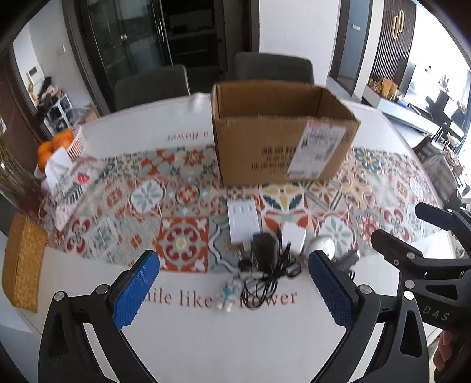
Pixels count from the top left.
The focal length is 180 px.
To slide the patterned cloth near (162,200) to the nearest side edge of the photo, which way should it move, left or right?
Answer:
left
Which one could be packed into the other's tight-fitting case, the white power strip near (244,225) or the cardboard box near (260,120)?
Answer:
the white power strip
